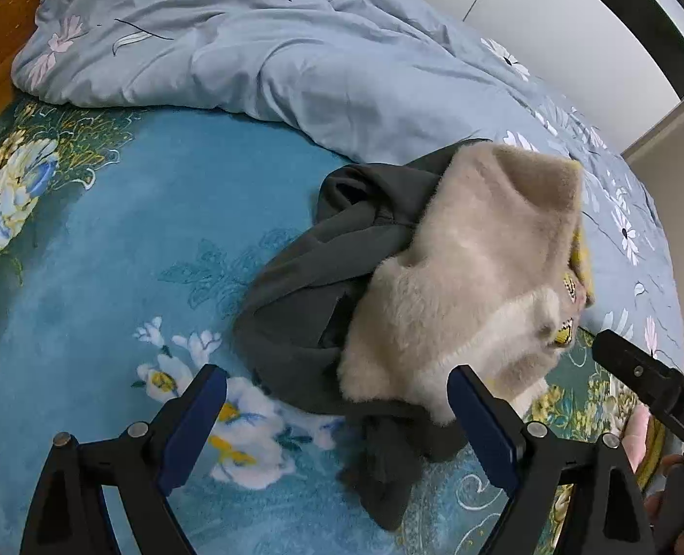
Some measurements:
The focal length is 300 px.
Input: At what distance from the camera does the surface at column 177, row 212 appear?
Output: 28.3 cm.
Input: Which has the larger depth value, the surface at column 213, row 322 or the surface at column 501, row 369?
Output: The surface at column 213, row 322.
Input: Next: the surface at column 552, row 304 or the surface at column 391, row 150, which is closer to the camera?
Output: The surface at column 552, row 304.
Input: the surface at column 307, row 49 further than 10 cm from cam
(Y/N)
Output: Y.
Input: What's the camera depth reading for the surface at column 555, row 314?
Output: 20.3 cm.
Input: Please estimate how far the surface at column 307, row 49 lies from the surface at column 391, row 150.
Output: 17.3 cm.
